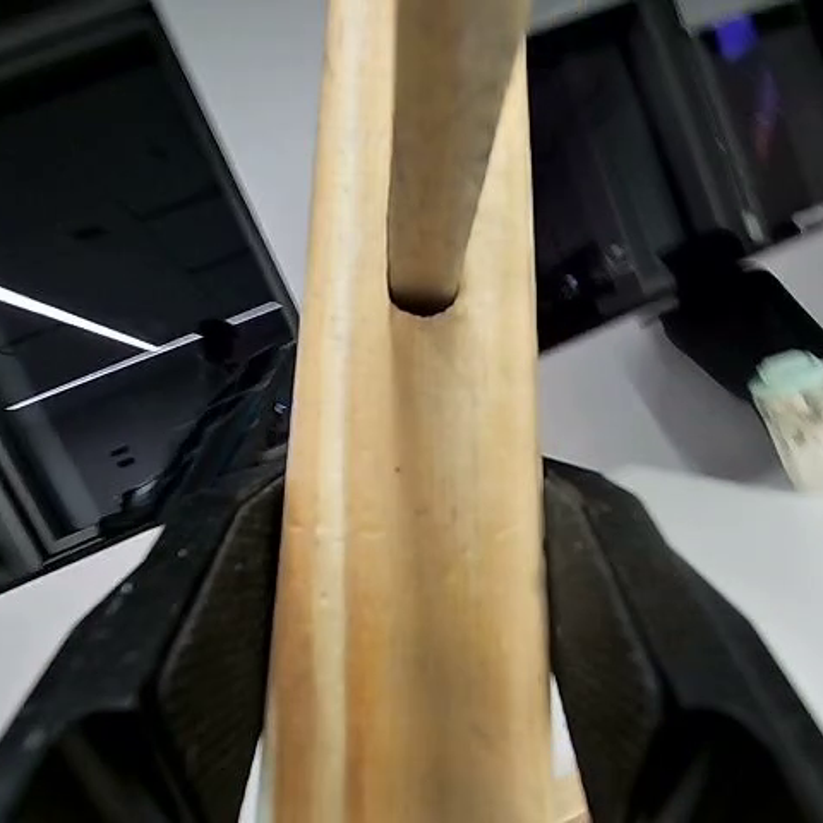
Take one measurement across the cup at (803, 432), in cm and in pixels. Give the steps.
True span ≈ 17.4 cm
Edges: (793, 353), (811, 492)
Span in the image = √((811 − 793)² + (492 − 353)²) = 140 px
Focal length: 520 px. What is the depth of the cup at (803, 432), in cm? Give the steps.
Depth = focal length × true span ÷ span in the image = 520 × 17.4 ÷ 140 = 64.6 cm
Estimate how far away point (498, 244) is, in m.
0.088
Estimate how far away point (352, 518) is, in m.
0.077
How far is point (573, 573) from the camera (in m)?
0.072
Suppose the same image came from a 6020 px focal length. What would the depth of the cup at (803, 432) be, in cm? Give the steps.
Depth = focal length × true span ÷ span in the image = 6020 × 17.4 ÷ 140 = 748.2 cm
